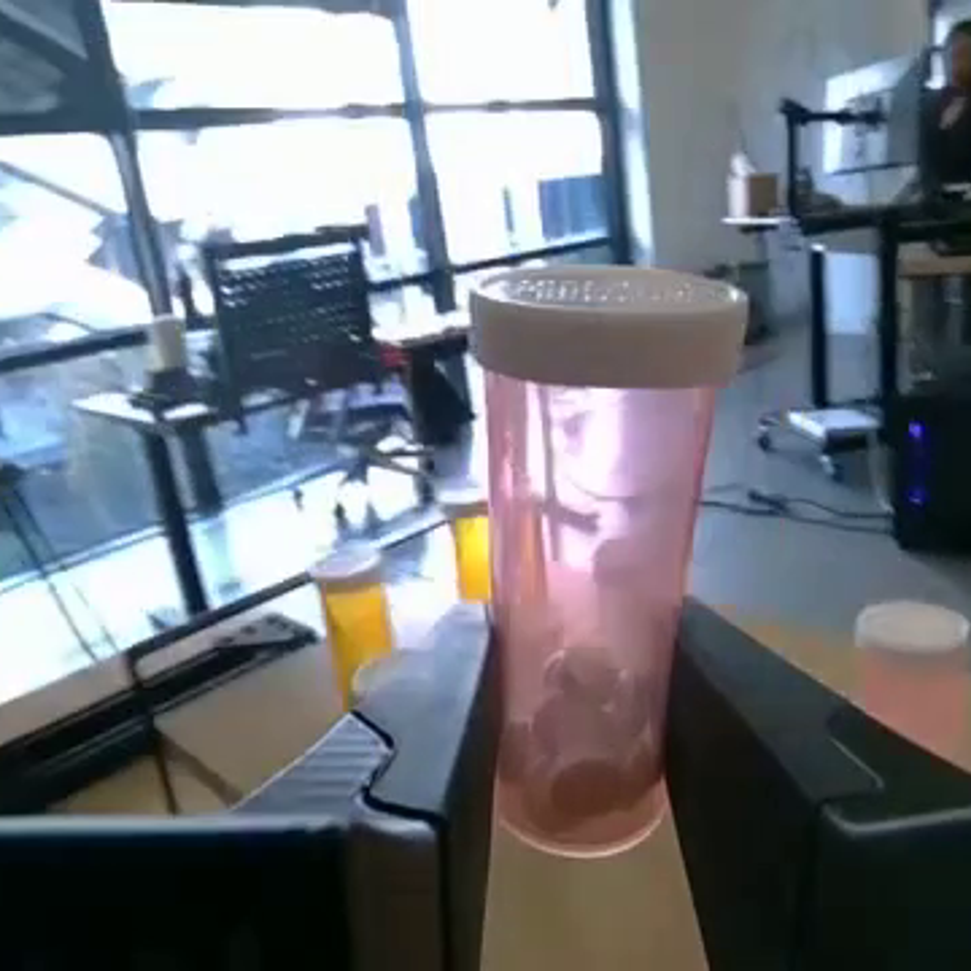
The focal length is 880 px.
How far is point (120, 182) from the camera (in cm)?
346.5
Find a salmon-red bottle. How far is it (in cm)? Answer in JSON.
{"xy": [592, 543], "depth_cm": 8.3}
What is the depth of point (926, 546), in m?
2.661
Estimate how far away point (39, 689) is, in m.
0.708
